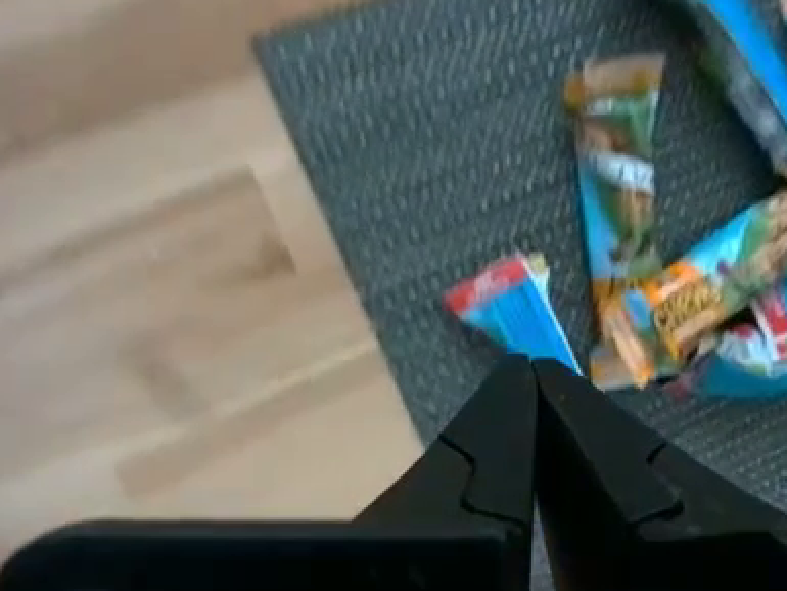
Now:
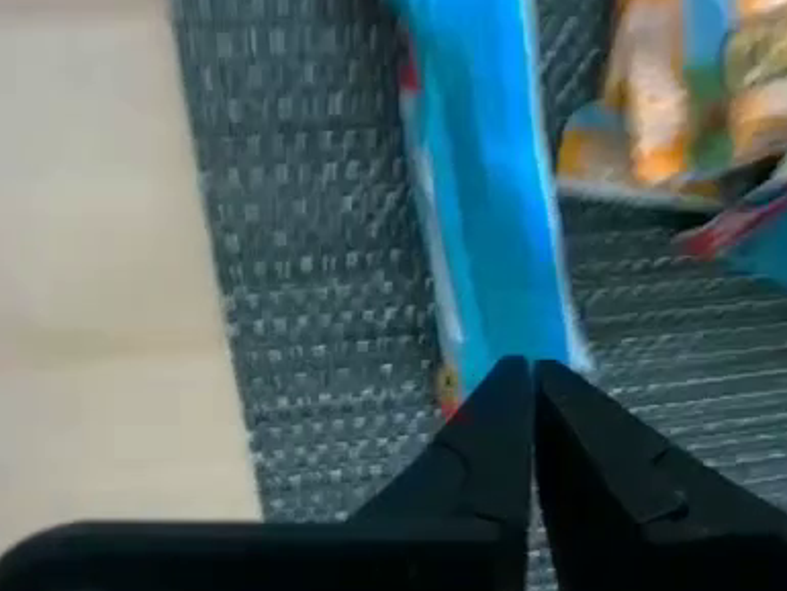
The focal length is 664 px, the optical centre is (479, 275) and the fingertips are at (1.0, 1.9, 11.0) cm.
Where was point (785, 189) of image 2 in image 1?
[707, 354]
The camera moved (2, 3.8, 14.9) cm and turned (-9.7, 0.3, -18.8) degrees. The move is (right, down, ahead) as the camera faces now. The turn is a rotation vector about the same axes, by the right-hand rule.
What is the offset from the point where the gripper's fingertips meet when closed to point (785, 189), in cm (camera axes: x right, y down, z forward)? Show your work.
Match in image 1: (707, 354)
Lens distortion: small
Without the rotation = (707, 354) rotated by (9.7, -0.3, 18.8) degrees = (681, 311)
Disparity in y = 311 − 189 = 122 px
Pixels from centre = 311 − 275 = 36 px
Depth = (focal length × move down − pixels from centre × move ahead) / disparity = (664 × 3.8 − 36 × 14.9) / 122 = (2523.2 − 536.4) / 122 = 1986.8 / 122 = 16.3 cm
Right of the camera = (x − centre x) × depth / focal length = (785 − 479) × 16.3 / 664 = 7.5 cm
Down from the camera = (y − centre y) × depth / focal length = (189 − 275) × 16.3 / 664 = -2.1 cm
Offset = (right, down, depth) − fingertips = (7.5, -2.1, 16.3) − (1.0, 1.9, 11.0) = (6.5, -4.0, 5.3) cm
Would the fingertips close on that exact spot? no
